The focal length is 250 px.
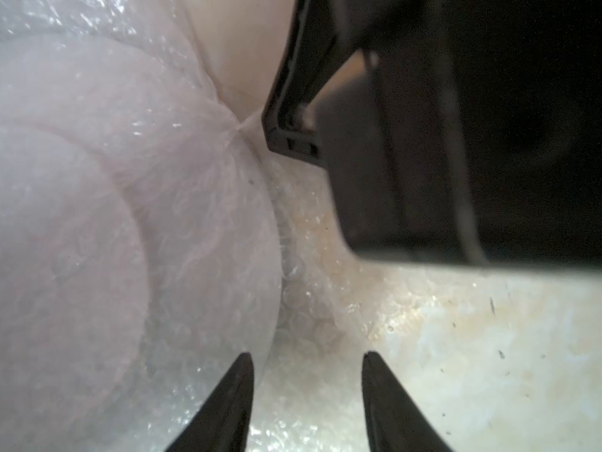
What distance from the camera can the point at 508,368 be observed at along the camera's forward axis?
11.4 centimetres

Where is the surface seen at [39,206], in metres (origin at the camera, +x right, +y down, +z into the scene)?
(-0.124, -0.009, 0.121)

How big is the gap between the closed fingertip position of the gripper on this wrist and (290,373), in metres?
0.031

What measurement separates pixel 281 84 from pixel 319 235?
0.060 metres

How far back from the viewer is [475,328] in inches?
4.50

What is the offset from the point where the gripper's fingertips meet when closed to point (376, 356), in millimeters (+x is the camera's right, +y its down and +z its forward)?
(25, -7, -6)

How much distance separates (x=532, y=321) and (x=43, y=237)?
23.0 centimetres

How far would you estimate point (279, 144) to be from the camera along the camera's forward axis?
0.351 feet

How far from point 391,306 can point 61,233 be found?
0.521 ft

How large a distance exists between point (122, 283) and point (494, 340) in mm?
176

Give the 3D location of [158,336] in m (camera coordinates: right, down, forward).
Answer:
(-0.069, 0.050, 0.124)

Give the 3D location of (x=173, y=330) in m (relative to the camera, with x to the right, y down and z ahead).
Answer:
(-0.061, 0.047, 0.123)

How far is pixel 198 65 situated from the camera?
0.117 m

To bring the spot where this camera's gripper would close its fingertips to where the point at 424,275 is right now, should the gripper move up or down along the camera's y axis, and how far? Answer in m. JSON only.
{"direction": "up", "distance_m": 0.028}

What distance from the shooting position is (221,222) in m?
0.120

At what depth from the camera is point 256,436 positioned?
124 mm

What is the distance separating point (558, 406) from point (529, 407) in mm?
13

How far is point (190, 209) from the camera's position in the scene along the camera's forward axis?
120 mm

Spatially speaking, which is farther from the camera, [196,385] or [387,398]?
[196,385]

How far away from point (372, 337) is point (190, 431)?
3.23 inches

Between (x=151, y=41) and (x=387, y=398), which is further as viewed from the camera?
(x=151, y=41)

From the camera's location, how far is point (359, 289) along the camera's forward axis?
0.117m

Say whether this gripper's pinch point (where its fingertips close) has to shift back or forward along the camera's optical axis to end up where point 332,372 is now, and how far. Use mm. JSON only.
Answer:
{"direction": "forward", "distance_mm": 24}

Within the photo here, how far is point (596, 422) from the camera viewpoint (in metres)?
0.113
